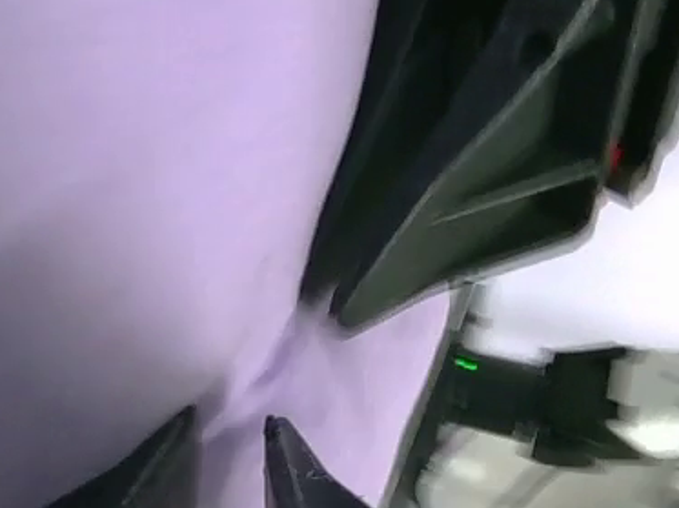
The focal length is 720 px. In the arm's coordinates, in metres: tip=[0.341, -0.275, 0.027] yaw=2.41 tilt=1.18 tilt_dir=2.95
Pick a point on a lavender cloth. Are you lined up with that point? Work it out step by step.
Lavender cloth: pixel (4, 157)
Going straight down, the gripper lands at: (201, 424)
Offset right in the picture ≈ -0.039 m
Offset up in the picture ≈ 0.059 m
Picture right, in the arm's axes = (cos(yaw), sin(yaw)) = (cos(2.41), sin(2.41)) = (-0.744, 0.668)
Picture up, in the arm's axes = (-sin(yaw), cos(yaw)) = (-0.668, -0.744)
Move = offset right × picture right + offset up × picture up = -0.039 × (-0.744, 0.668) + 0.059 × (-0.668, -0.744) = (-0.010, -0.070) m
Goal = tip + move = (0.341, -0.275) + (-0.010, -0.070) = (0.331, -0.345) m
Length of the move = √((-0.010)² + (-0.070)²) = 0.071 m
Lined up (within 0.02 m)? 0.071 ≥ 0.02, so no
